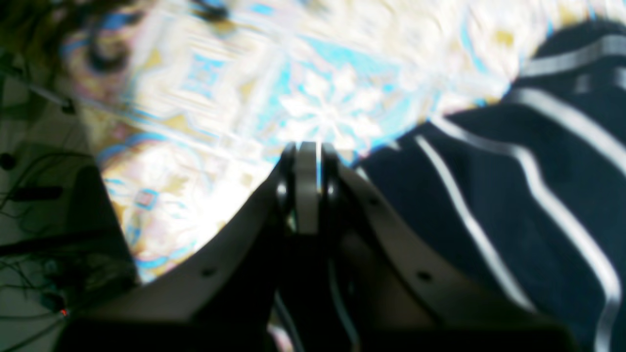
What's the distance from my viewpoint to the point at (414, 273)?
~5.7 cm
Find the distance between the point at (206, 253) and the camera.
~6.3 cm
Give me the depth of the point at (178, 286).
~5.3 cm
Judging from the image, how far is the point at (162, 284) from the point at (414, 273)?
~5.2 cm
How far is the point at (425, 292) from where the picture was taken?
~5.2 cm
